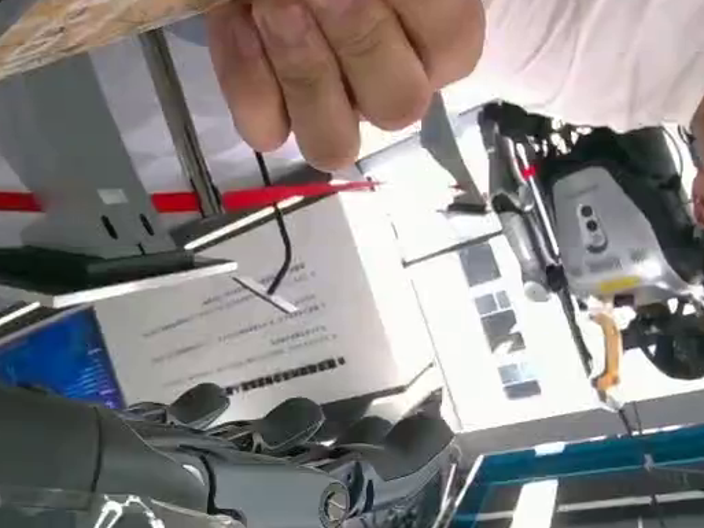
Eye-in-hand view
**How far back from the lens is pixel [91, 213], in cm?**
Somewhere near 96.6 cm.

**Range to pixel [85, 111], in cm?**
About 104.9 cm from the camera.

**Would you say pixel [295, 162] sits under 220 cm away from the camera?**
No

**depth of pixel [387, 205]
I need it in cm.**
Roughly 522.8 cm.

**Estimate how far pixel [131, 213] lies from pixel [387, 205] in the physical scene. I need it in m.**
Close to 4.271 m.

